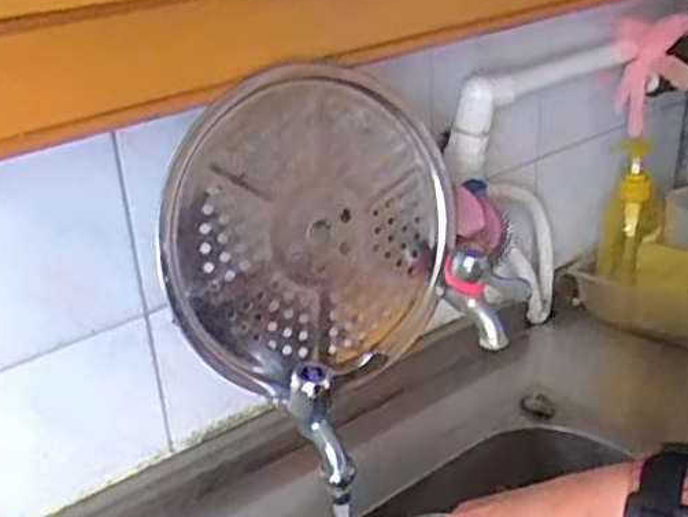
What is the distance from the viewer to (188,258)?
0.51m

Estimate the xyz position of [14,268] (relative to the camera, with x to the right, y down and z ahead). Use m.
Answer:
(-0.223, 0.007, 0.541)

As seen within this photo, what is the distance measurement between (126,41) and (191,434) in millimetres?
350

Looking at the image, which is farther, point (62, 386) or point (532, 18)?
point (532, 18)

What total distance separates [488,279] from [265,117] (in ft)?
0.65

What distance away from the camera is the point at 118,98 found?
47.9cm

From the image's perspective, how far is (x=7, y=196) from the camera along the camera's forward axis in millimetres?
517

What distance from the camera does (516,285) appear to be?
1.886 ft

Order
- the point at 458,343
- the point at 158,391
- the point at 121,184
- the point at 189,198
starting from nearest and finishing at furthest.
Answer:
the point at 189,198, the point at 121,184, the point at 158,391, the point at 458,343

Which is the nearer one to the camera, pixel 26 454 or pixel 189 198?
pixel 189 198

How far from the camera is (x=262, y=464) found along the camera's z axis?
0.71 m

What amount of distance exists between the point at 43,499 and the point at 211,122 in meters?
0.33

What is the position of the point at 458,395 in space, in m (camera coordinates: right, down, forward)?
(0.110, 0.131, 0.793)

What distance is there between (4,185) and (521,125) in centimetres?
48.3

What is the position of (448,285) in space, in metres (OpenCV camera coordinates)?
(0.076, 0.020, 0.595)

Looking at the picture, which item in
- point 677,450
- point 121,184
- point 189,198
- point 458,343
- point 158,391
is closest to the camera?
point 677,450

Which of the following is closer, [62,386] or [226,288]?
[226,288]

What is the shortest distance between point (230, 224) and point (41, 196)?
0.426 feet

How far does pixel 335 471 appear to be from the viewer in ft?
1.77

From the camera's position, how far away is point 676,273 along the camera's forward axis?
33.07 inches

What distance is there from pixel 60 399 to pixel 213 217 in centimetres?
20.4

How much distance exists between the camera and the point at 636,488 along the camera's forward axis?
420mm

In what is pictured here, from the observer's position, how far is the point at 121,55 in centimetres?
46.5
